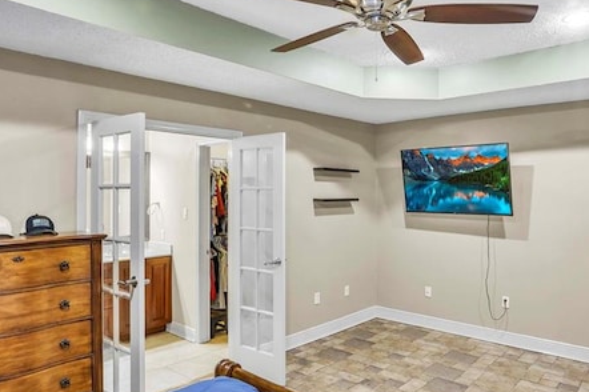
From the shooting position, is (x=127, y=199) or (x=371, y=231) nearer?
(x=127, y=199)

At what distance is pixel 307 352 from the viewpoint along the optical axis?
4.27 metres

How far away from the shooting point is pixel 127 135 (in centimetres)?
300

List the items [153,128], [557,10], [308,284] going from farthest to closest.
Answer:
[308,284] > [153,128] > [557,10]

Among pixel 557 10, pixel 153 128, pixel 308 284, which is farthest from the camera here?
pixel 308 284

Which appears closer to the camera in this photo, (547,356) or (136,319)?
(136,319)

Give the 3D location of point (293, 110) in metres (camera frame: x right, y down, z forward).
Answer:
(0.00, -0.86, 4.50)

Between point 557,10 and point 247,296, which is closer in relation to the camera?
point 557,10

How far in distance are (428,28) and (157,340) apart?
3.91m

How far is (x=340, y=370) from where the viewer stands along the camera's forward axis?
3.82 meters

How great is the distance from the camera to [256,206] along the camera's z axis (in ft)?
12.5

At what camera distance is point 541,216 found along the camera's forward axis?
13.4 feet

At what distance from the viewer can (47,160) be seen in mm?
2978

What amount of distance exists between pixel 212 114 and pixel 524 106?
9.67ft

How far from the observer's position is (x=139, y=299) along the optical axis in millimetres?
2847

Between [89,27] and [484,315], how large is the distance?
4.21m

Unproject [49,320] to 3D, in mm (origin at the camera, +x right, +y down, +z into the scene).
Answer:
(-1292, 666, 2521)

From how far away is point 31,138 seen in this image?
2914mm

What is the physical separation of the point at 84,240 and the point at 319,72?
2093 millimetres

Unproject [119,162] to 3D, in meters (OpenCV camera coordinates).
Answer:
(-1.10, -0.22, 2.98)

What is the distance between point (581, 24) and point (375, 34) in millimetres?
1372

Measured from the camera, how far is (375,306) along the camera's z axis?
538cm

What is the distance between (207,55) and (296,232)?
2.11 meters
